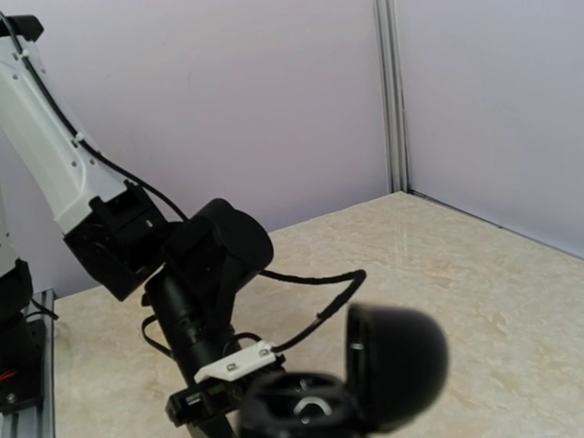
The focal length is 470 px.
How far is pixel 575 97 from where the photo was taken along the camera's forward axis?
588 mm

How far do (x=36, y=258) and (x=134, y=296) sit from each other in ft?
0.659

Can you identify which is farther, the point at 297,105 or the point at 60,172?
the point at 297,105

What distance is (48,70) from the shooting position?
0.662 m

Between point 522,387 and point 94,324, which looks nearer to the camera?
point 522,387

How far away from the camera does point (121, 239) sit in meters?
0.372

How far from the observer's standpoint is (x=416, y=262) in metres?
0.678

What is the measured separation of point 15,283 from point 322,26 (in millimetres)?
681

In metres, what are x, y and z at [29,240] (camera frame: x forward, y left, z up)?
(0.724, 0.434, -0.036)

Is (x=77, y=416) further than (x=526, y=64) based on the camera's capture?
No

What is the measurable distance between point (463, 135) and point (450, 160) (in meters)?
0.065

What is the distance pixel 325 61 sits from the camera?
870 mm

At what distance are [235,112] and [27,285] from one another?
0.461m

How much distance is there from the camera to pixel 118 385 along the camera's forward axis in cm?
50.3

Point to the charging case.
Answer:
[397,365]

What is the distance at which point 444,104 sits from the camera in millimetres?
840

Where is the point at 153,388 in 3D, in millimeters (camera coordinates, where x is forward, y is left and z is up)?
(494, 150, -190)

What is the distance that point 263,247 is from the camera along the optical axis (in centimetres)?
37.8
